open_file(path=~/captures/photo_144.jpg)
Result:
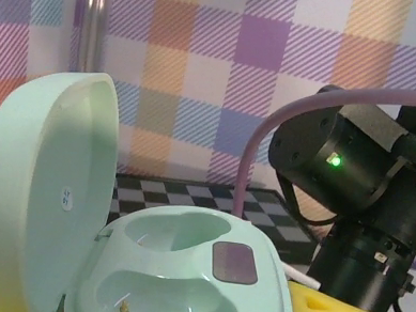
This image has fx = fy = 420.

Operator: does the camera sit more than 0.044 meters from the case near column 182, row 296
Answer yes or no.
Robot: yes
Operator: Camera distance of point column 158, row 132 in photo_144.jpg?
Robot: 0.867 meters
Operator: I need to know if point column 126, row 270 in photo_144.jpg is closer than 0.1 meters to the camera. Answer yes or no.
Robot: yes
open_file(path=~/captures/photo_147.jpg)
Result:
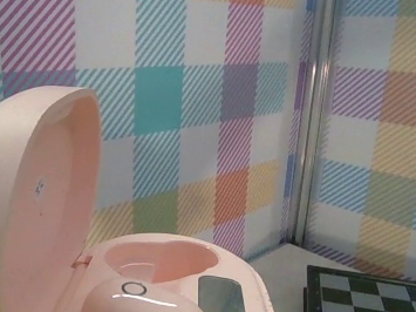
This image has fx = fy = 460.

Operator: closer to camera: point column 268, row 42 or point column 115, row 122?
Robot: point column 115, row 122
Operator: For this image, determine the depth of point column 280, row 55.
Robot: 0.818 meters
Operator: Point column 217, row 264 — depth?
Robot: 0.098 meters
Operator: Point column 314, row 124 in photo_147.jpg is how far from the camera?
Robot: 0.903 meters
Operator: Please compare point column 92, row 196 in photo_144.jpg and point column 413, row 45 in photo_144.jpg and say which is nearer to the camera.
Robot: point column 92, row 196 in photo_144.jpg
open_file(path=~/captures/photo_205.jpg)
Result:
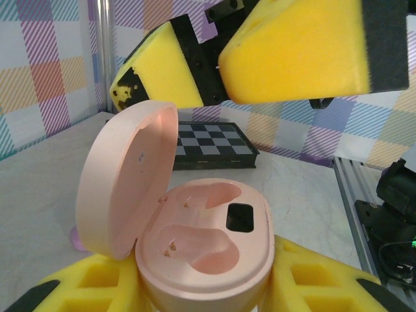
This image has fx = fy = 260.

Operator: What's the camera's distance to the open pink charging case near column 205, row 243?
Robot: 0.069 meters
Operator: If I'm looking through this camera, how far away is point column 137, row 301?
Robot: 0.060 meters
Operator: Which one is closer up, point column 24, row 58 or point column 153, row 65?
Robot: point column 153, row 65
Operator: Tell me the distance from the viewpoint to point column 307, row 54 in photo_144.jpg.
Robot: 0.752 meters
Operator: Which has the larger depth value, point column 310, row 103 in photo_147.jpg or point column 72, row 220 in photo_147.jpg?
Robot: point column 310, row 103 in photo_147.jpg
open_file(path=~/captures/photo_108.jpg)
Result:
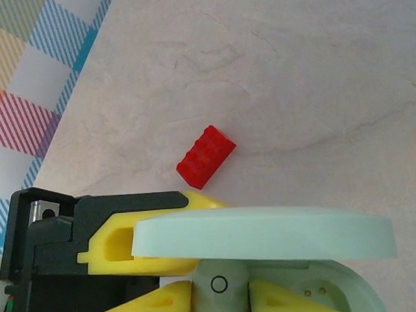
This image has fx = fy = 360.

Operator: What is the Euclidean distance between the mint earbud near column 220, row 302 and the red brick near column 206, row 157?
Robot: 0.296 meters
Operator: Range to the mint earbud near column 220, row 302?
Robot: 0.082 meters
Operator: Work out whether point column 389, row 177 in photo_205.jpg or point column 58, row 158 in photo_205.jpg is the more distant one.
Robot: point column 58, row 158 in photo_205.jpg
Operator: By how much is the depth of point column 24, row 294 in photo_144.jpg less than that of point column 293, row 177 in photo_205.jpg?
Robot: 0.555 meters
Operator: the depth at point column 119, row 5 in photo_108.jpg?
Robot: 0.611 meters
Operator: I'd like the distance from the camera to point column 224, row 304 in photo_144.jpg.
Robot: 0.071 meters
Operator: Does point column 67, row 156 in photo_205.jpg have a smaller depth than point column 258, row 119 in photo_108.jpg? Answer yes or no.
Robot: no
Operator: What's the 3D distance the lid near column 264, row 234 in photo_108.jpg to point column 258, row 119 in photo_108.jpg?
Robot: 0.319 meters
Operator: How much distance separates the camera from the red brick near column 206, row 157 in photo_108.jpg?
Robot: 0.376 meters
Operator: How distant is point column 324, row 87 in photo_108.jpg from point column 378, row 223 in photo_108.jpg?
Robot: 0.298 meters
